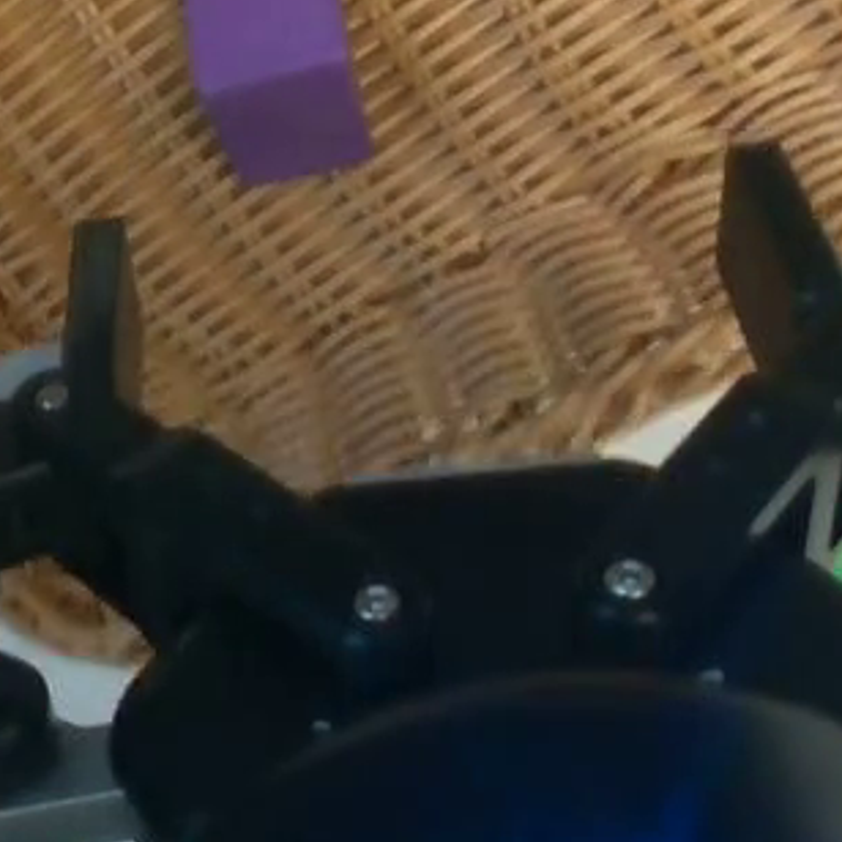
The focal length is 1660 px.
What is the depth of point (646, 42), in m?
0.342
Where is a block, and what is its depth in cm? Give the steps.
Position in the image: (272, 66)
Edges: (189, 50), (342, 19)
Size in the image = sqrt((342 - 189)**2 + (50 - 19)**2) = 156 px
Actual size ~ 3.0 cm
Distance = focal length * actual size / size in the image = 1660 * 3.0 / 156 = 31.9 cm
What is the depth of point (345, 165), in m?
0.360
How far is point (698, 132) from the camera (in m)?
0.347
